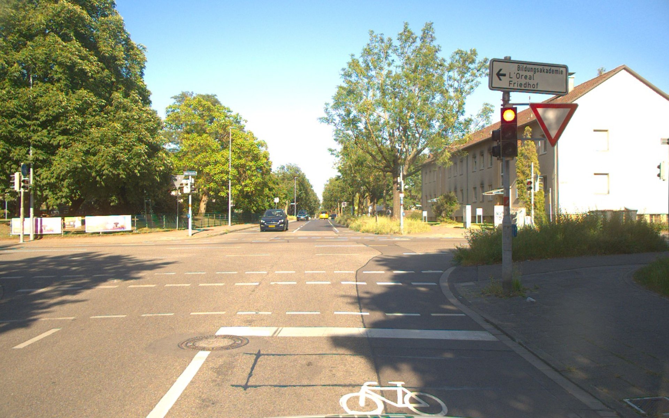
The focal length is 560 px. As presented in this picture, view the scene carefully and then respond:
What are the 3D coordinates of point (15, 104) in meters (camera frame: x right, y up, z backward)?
(-16.27, 4.84, -28.23)

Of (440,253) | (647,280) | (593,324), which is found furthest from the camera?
(440,253)

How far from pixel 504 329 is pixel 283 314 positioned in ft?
9.83

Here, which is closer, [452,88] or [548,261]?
[548,261]

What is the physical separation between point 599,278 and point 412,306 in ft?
12.6

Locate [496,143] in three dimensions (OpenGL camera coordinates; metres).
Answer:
(13.08, 4.97, -47.19)

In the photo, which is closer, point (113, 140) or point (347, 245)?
point (347, 245)

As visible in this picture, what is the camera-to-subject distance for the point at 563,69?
389 inches

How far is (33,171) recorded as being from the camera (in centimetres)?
2942

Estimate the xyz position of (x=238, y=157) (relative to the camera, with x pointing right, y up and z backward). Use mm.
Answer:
(-10053, 4522, -55494)

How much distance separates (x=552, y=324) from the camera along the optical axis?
287 inches

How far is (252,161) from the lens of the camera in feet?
178

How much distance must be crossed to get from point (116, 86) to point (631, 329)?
33.2 meters

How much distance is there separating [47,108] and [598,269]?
2723cm

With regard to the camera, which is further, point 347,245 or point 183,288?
point 347,245

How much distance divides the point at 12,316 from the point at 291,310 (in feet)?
13.9

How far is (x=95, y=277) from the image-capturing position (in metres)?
13.0

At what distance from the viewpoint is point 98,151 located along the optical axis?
2777 cm

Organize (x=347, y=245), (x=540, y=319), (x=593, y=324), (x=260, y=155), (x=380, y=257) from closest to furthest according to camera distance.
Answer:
(x=593, y=324) → (x=540, y=319) → (x=380, y=257) → (x=347, y=245) → (x=260, y=155)

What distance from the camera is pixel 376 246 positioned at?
22194mm

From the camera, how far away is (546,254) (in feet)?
46.5

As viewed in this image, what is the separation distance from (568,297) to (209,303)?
5.68 meters

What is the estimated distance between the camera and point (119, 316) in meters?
8.05
